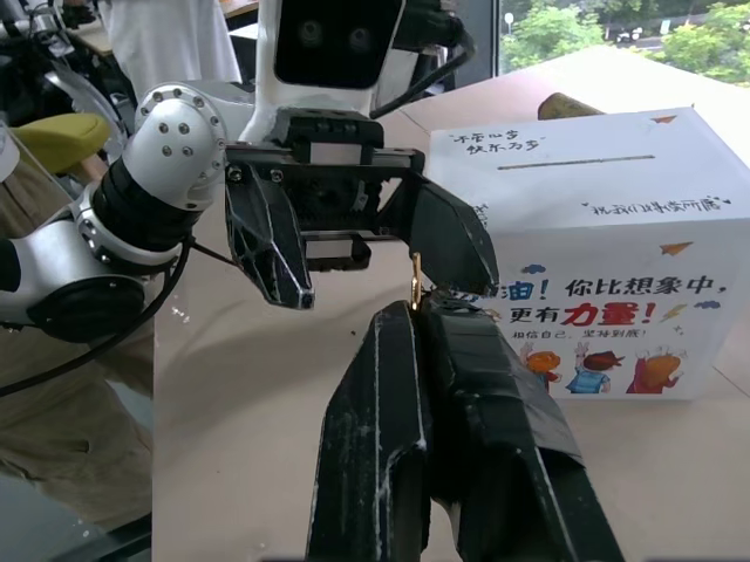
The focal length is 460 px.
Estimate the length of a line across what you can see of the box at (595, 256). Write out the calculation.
Real span ≈ 18.9 cm
Edge pixels: (584, 117), (607, 397)
Span in pixels = √((607 − 584)² + (397 − 117)²) = 281 px
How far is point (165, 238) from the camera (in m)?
0.284
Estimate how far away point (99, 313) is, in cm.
28.8
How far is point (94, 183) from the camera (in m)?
0.277
